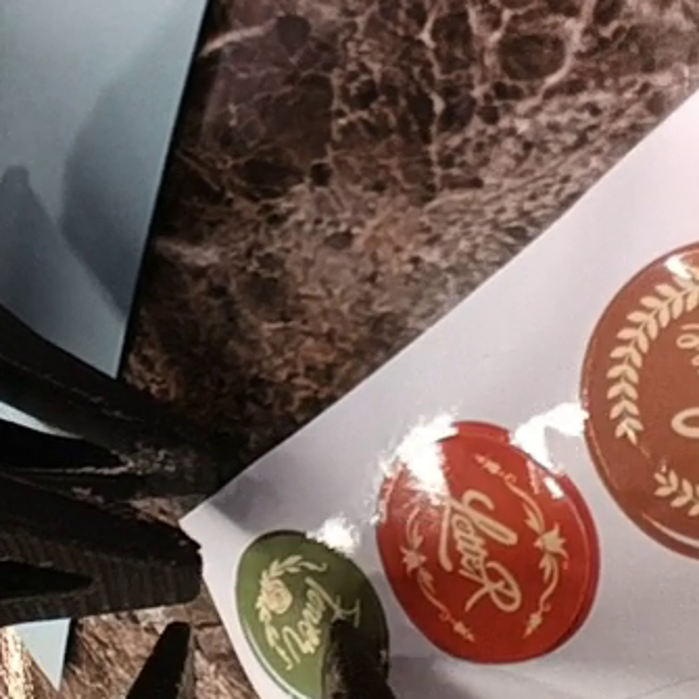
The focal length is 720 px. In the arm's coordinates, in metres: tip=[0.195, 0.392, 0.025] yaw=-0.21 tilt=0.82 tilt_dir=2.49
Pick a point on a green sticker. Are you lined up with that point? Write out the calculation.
Green sticker: pixel (297, 587)
Where the gripper would land if lowered vertically: (321, 612)
Gap right in the image ≈ -0.005 m
Gap up in the image ≈ 0.003 m
Image right, in the arm's axes = (cos(yaw), sin(yaw)) = (cos(-0.21), sin(-0.21)) = (0.978, -0.208)
Image up, in the arm's axes = (-sin(yaw), cos(yaw)) = (0.208, 0.978)
Move = gap right × image right + gap up × image up = -0.005 × (0.978, -0.208) + 0.003 × (0.208, 0.978) = (-0.004, 0.004) m
Goal = tip + move = (0.195, 0.392) + (-0.004, 0.004) = (0.191, 0.396) m
Distance to move = √((-0.004)² + 0.004²) = 0.006 m
Lined up (within 0.02 m)? 0.006 < 0.02, so yes
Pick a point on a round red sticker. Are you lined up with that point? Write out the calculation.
Round red sticker: pixel (487, 535)
Where the gripper would land if lowered vertically: (321, 612)
Gap right in the image ≈ 0.027 m
Gap up in the image ≈ 0.022 m
Image right, in the arm's axes = (cos(yaw), sin(yaw)) = (cos(-0.21), sin(-0.21)) = (0.978, -0.208)
Image up, in the arm's axes = (-sin(yaw), cos(yaw)) = (0.208, 0.978)
Move = gap right × image right + gap up × image up = 0.027 × (0.978, -0.208) + 0.022 × (0.208, 0.978) = (0.031, 0.016) m
Goal = tip + move = (0.195, 0.392) + (0.031, 0.016) = (0.226, 0.408) m
Distance to move = √(0.031² + 0.016²) = 0.035 m
Lined up (within 0.02 m)? 0.035 ≥ 0.02, so no
